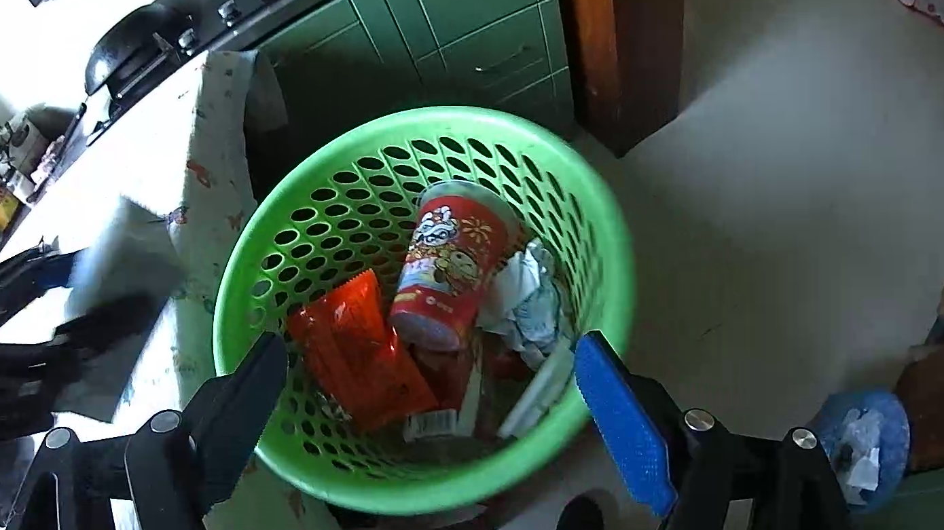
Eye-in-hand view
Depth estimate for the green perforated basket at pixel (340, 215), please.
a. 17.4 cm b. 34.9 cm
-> b
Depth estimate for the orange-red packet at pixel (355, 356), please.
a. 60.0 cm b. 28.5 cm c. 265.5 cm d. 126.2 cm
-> b
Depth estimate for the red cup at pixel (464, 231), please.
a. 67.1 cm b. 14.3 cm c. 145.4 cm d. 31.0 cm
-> d
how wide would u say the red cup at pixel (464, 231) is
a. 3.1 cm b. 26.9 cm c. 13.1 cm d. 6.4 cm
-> d
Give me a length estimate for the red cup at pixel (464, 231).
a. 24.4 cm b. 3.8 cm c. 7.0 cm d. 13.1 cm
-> d
